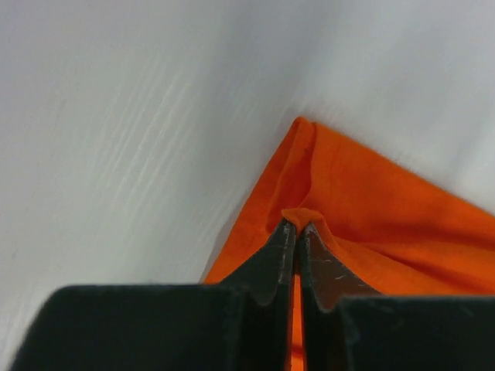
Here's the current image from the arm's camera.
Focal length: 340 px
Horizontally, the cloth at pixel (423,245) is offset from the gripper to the right.
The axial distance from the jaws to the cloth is 1.8 centimeters.
